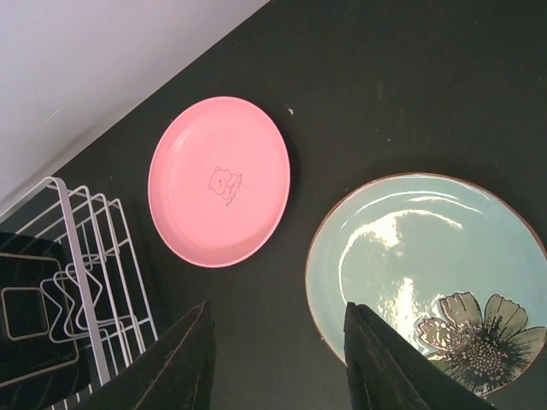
Guess how far the point at [155, 228] is from the lens. In meters, please.

0.459

Tell me the distance from the camera to the point at [236, 295]. In meters, please.

0.396

What's the camera's distance to the point at [217, 154], in meters?

0.416

